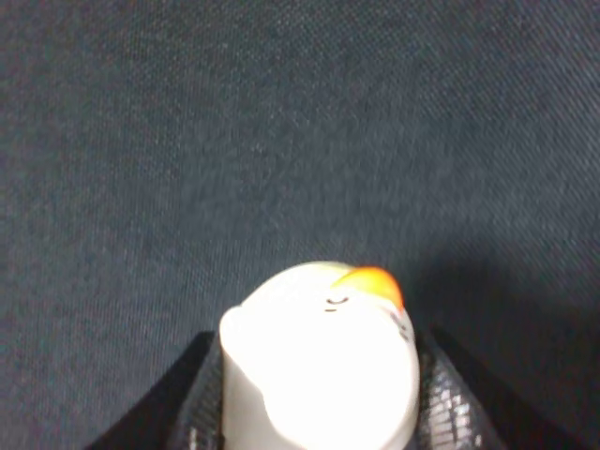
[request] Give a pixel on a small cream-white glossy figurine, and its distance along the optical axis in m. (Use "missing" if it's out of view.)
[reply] column 318, row 370, 0.102 m
